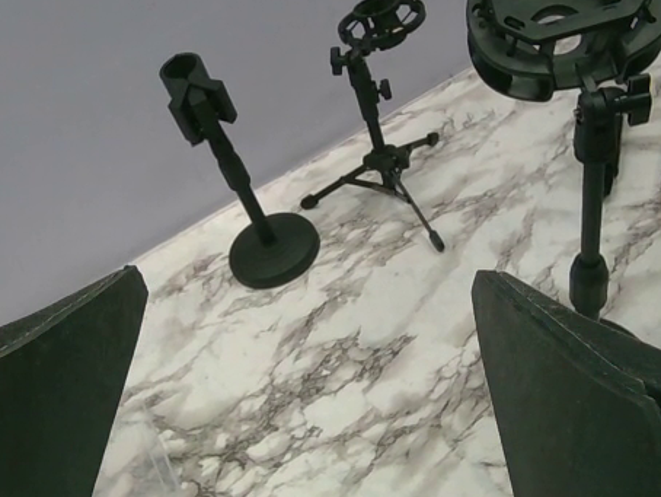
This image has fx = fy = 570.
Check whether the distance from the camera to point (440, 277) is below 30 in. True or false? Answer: True.
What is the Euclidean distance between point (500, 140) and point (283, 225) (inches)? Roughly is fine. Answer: 11 in.
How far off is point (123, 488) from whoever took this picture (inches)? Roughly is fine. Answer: 21 in.
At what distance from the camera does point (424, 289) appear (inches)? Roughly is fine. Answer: 23 in.
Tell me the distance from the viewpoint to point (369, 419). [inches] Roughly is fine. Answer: 20 in.
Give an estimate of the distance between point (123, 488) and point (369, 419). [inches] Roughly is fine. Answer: 9 in.
